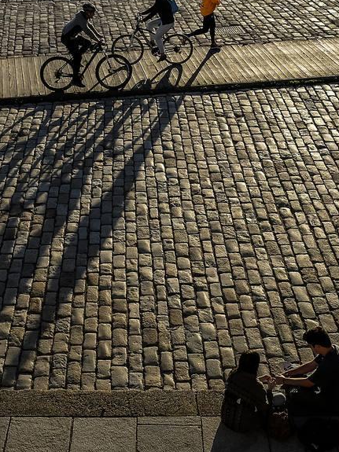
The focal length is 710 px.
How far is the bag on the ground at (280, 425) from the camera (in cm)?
597.3
